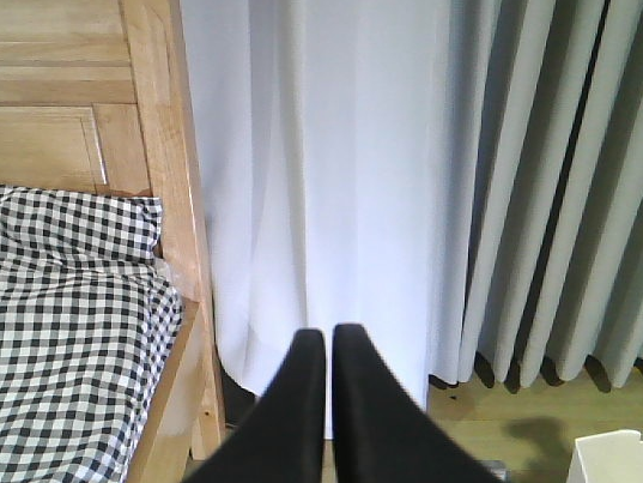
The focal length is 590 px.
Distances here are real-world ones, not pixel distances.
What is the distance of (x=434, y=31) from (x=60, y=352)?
67.7cm

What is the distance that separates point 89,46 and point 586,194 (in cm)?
87.6

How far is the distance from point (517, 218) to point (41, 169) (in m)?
0.86

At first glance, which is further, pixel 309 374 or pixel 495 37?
pixel 495 37

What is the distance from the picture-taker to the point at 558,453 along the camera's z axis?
4.093 feet

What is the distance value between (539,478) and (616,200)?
1.850 ft

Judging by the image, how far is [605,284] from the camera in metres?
1.24

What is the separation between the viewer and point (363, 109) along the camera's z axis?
0.94 meters

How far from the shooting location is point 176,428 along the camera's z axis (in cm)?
87.4

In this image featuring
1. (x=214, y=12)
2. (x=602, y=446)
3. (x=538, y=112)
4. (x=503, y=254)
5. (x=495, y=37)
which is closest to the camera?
(x=602, y=446)

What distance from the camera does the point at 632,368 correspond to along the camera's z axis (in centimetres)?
146.0

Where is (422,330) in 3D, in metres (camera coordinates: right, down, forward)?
(0.186, 0.164, 1.105)

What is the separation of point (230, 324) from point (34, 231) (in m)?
0.37

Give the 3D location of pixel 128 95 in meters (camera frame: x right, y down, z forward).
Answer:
(-0.270, -0.205, 0.833)

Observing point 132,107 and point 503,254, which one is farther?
point 503,254

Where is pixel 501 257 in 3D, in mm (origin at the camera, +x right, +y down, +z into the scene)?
(373, 32, 1236)

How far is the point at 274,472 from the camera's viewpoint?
2.79 inches

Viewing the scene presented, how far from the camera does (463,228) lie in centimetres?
114.4

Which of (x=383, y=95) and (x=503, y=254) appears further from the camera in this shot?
(x=503, y=254)

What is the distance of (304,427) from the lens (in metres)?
0.08

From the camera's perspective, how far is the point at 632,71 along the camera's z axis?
3.400 ft

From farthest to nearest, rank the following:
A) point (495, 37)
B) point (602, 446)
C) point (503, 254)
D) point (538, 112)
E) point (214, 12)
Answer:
point (503, 254) → point (538, 112) → point (495, 37) → point (214, 12) → point (602, 446)

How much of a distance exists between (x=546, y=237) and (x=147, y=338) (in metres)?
0.81
